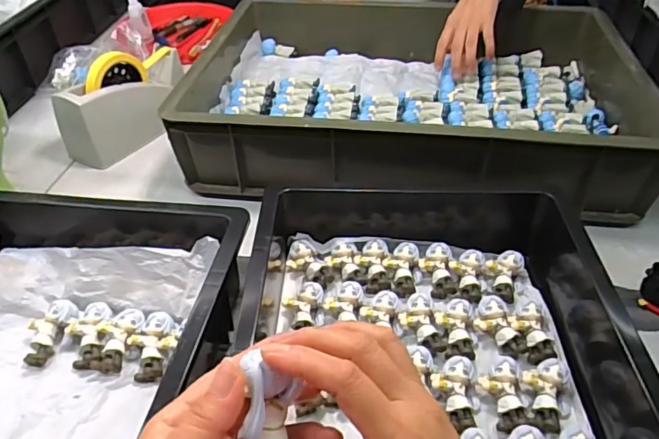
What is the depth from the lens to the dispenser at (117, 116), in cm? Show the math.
Opposite edges: (51, 96), (167, 96)
Real size parallel to the image plane ~ 16.9 cm
Size in the image = 167 - 51 = 116 px
Focal length ~ 510 px
Depth = focal length * real size / size in the image = 510 * 16.9 / 116 = 74.3 cm
